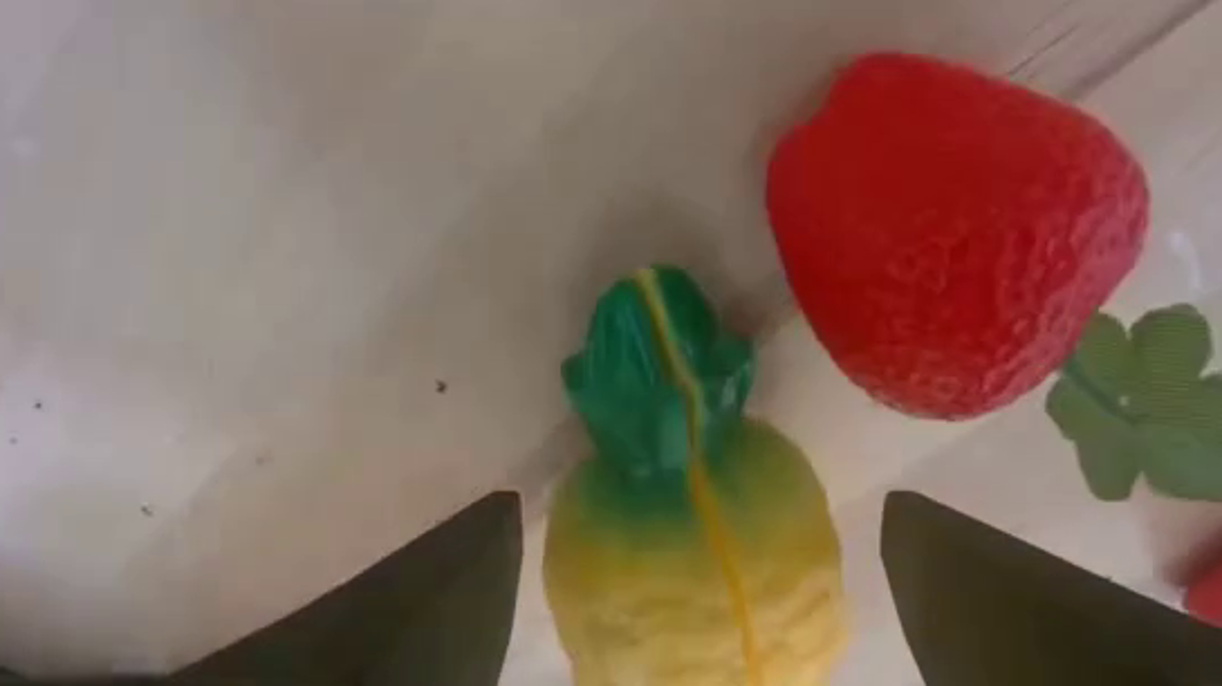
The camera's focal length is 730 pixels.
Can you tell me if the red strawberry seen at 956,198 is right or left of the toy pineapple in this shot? right
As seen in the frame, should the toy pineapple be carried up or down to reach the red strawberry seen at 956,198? up
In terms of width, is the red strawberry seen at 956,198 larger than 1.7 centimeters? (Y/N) Y.
